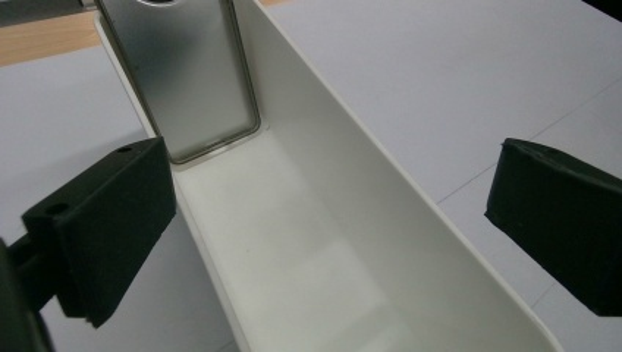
**Which of these is closer to the viewer: the spot at pixel (364,143) or the spot at pixel (115,172)? Reply in plain English.**
The spot at pixel (115,172) is nearer the lens.

**Which of these is closer to the viewer: the spot at pixel (320,100) or the spot at pixel (566,129)? Reply in plain English.**
The spot at pixel (320,100) is nearer the lens.

**Which of these is closer to the viewer: the spot at pixel (304,316) or the spot at pixel (392,55)? Reply in plain English.**
The spot at pixel (304,316) is nearer the lens.

**The spot at pixel (131,110) is how far from the camera? Reply in plain English.**
26.7 cm or so.

**Could you work out the distance between the spot at pixel (392,55) and the spot at pixel (304,316)? Reply in plain English.**
About 29.0 cm apart.

**In the actual world, the spot at pixel (131,110) is how far from the spot at pixel (364,143)? Reply in plain English.**
About 21.1 cm, straight-line.

